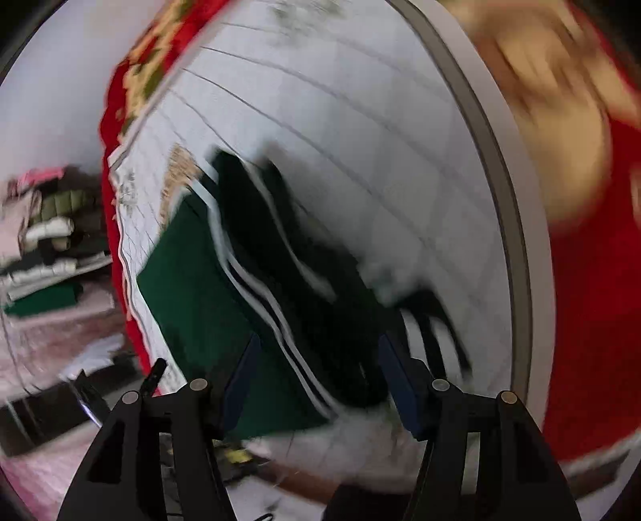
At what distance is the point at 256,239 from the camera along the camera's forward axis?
273 millimetres

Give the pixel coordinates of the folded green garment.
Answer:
(208, 289)

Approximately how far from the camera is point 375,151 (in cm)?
20.7

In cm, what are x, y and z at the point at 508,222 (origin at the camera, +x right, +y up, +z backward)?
(16.2, 4.2, -16.2)

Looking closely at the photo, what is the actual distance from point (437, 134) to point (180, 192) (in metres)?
0.405

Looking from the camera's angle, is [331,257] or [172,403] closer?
[172,403]

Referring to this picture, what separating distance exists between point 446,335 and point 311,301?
145 mm

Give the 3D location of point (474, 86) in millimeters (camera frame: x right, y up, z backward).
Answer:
(138, 164, -138)

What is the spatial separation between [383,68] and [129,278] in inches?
34.82

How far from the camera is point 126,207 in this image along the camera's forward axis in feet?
1.852

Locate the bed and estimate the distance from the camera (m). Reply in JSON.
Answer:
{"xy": [360, 120], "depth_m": 0.204}

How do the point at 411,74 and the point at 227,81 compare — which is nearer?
the point at 411,74

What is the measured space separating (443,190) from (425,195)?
1.7 cm

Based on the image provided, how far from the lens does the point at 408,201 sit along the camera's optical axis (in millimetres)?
205

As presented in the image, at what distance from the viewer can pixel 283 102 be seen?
0.237 m

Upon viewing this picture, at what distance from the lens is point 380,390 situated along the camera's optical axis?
251 mm

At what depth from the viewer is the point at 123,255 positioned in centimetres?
65.2

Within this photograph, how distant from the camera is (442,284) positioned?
206 millimetres

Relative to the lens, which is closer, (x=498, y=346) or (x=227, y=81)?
(x=498, y=346)
